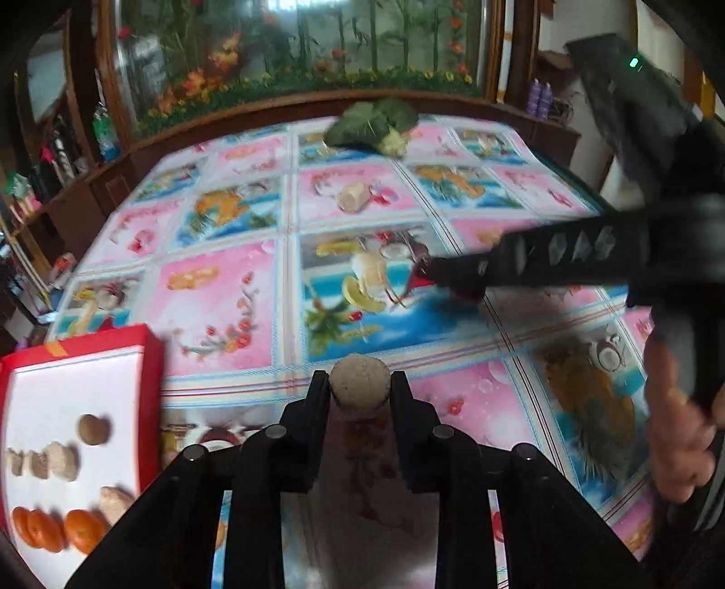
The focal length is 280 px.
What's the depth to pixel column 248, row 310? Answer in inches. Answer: approximately 7.7 inches
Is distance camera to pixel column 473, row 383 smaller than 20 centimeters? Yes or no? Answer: yes
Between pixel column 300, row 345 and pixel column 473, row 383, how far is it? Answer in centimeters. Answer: approximately 11.2 centimeters
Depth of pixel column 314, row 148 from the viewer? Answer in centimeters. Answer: approximately 39.7 centimeters
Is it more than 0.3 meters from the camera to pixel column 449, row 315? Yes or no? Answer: no
